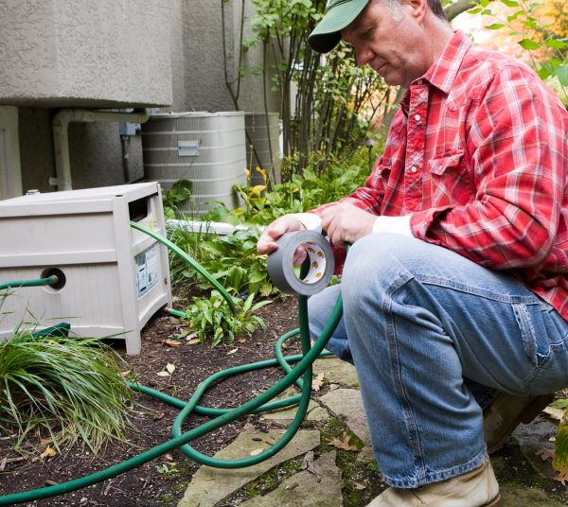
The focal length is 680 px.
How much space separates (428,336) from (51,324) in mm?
1887

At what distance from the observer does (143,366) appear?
110 inches

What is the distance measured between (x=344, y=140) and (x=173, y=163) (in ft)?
7.10

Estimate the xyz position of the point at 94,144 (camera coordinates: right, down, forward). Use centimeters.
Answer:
(-140, -80, 500)

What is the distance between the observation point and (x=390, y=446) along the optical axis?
4.90 ft

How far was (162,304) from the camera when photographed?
11.0 feet

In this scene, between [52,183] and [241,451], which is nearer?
[241,451]

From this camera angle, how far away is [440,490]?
1.48m

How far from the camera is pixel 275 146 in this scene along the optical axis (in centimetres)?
661

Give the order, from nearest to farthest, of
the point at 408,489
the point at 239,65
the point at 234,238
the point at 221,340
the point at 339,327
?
the point at 408,489 < the point at 339,327 < the point at 221,340 < the point at 234,238 < the point at 239,65

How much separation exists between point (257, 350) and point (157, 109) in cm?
329

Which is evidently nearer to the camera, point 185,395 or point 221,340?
point 185,395

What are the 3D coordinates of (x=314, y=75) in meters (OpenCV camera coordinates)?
(0.27, -1.56, 5.93)

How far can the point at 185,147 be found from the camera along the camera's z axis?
16.8 feet

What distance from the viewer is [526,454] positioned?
197cm

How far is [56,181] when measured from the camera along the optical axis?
432cm

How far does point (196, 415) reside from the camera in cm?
236

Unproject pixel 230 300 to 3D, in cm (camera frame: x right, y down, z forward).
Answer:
(-24, 21, 311)

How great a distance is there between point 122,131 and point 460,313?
4.36 meters

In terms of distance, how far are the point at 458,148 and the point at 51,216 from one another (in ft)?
5.86

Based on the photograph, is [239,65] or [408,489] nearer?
[408,489]

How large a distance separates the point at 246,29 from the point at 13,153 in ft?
10.1

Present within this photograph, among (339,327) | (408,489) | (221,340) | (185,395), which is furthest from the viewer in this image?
(221,340)
